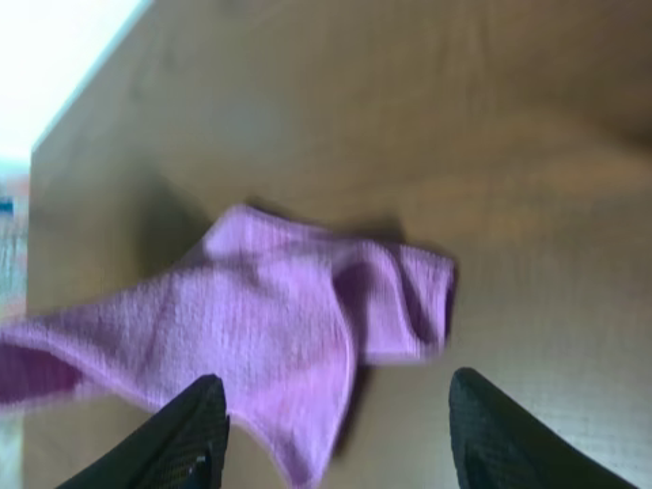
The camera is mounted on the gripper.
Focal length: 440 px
> Find the depth of the surface at 208,432.
1: 4.2 centimetres
2: 18.0 centimetres
3: 2.0 centimetres
4: 8.7 centimetres
4: 8.7 centimetres
> The surface at 635,352 — depth?
1: 46.5 centimetres
2: 27.3 centimetres
3: 16.0 centimetres
4: 79.3 centimetres
3: 16.0 centimetres
> From where this photo was taken, how far away is the surface at 588,127?
1: 47.1 centimetres
2: 28.7 centimetres
3: 77.2 centimetres
4: 17.5 centimetres
4: 17.5 centimetres
> What depth does the camera see the surface at 246,448 at?
1: 16.3 centimetres
2: 32.0 centimetres
2: 32.0 centimetres
> Work out how much farther the surface at 444,245 lies from the camera than the surface at 596,364 does.
1: 2.8 centimetres
2: 15.6 centimetres
3: 5.0 centimetres
4: 8.8 centimetres
3: 5.0 centimetres
> Compute the depth of the surface at 345,300 in camera coordinates.
1: 24.7 centimetres
2: 13.4 centimetres
3: 45.6 centimetres
1: 24.7 centimetres
> For the log: distance between the surface at 444,245 and the surface at 208,432?
1: 15.9 centimetres
2: 7.9 centimetres
1: 15.9 centimetres
